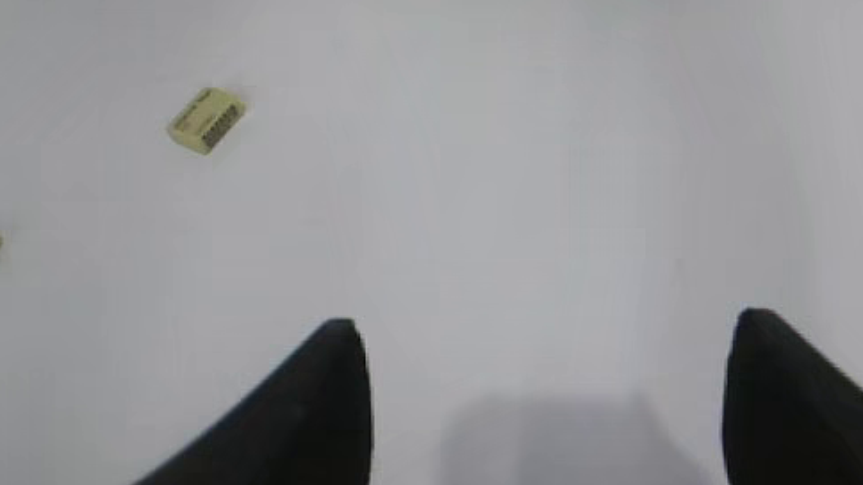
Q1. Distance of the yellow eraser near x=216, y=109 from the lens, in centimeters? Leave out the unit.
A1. 42

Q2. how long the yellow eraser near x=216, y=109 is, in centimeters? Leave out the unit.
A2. 3

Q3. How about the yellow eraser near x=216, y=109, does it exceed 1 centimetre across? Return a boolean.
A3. true

